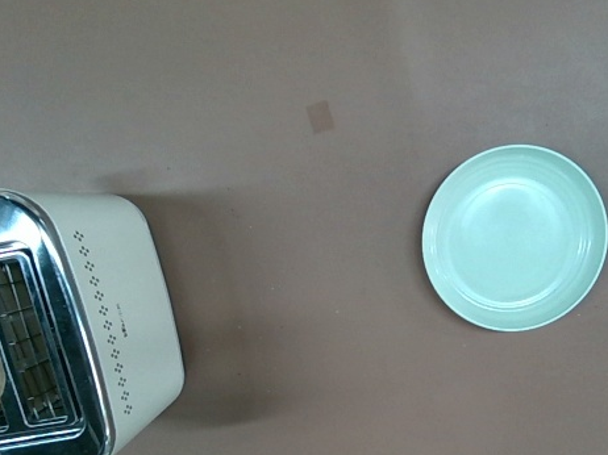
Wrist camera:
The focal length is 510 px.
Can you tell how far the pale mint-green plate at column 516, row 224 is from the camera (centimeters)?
Approx. 56.3 centimeters
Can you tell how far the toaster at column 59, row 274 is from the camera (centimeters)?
Approx. 40.3 centimeters
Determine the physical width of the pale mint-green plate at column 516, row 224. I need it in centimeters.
Approx. 20.0 centimeters
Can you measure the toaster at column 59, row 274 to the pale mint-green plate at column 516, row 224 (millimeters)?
Approx. 442 millimeters
